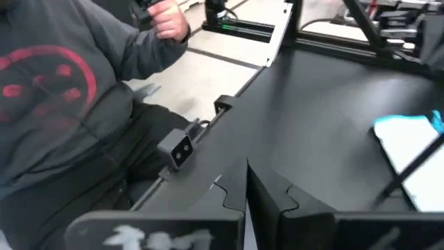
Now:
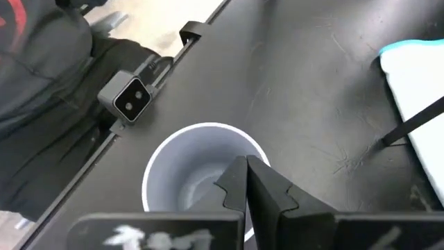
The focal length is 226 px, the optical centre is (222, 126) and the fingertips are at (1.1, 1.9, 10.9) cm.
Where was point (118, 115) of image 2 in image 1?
[169, 162]
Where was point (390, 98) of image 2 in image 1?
[385, 158]
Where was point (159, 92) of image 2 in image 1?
[199, 147]
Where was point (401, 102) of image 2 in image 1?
[394, 161]
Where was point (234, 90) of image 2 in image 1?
[258, 148]
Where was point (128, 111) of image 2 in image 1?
[177, 159]
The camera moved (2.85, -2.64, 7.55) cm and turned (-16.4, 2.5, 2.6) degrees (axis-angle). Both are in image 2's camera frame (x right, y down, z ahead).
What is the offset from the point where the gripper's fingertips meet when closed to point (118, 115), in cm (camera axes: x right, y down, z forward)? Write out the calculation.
In image 1: (169, 162)
Lens distortion: small
With the camera's turn undone = (169, 162) rotated by (16.4, -2.5, -2.6) degrees = (159, 100)
Shift in x = 159 - 118 = 41 px
Pixels from centre = 159 - 222 = -63 px
Depth = (focal length * move right - pixels from centre * move ahead) / shift = (226 * 2.85 - (-63) * 7.55) / 41 = (644.1 - (-475.65)) / 41 = 1119.75 / 41 = 27.3 cm
Right of the camera = (x - centre x) * depth / focal length = (118 - 222) * 27.3 / 226 = -12.6 cm
Down from the camera = (y - centre y) * depth / focal length = (115 - 126) * 27.3 / 226 = -1.3 cm
From the fingertips = (right, down, depth) - fingertips = (-12.6, -1.3, 27.3) - (1.1, 1.9, 10.9) = (-13.7, -3.2, 16.4) cm
If I closed now, would that point be between the fingertips? no
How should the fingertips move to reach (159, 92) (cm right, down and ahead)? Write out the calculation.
In image 1: (199, 147)
Lens distortion: small
With the camera's turn undone = (199, 147) rotated by (16.4, -2.5, -2.6) degrees = (188, 83)
Shift in x = 188 - 159 = 29 px
Pixels from centre = 188 - 222 = -34 px
Depth = (focal length * move right - pixels from centre * move ahead) / shift = (226 * 2.85 - (-34) * 7.55) / 29 = (644.1 - (-256.7)) / 29 = 900.8 / 29 = 31.1 cm
Right of the camera = (x - centre x) * depth / focal length = (159 - 222) * 31.1 / 226 = -8.7 cm
Down from the camera = (y - centre y) * depth / focal length = (92 - 126) * 31.1 / 226 = -4.7 cm
From the fingertips = (right, down, depth) - fingertips = (-8.7, -4.7, 31.1) - (1.1, 1.9, 10.9) = (-9.8, -6.6, 20.2) cm
If I closed now, would that point be between the fingertips? no
